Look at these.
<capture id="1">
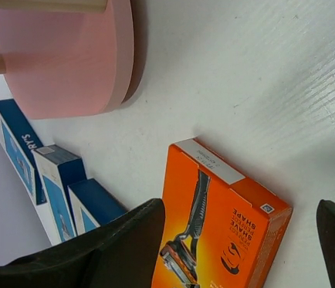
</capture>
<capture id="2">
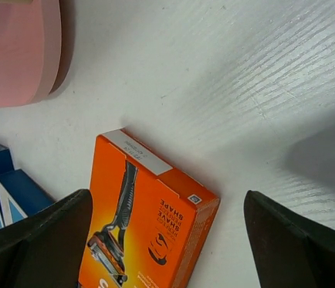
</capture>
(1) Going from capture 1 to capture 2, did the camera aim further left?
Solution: No.
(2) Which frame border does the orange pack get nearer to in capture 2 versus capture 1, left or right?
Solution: Left.
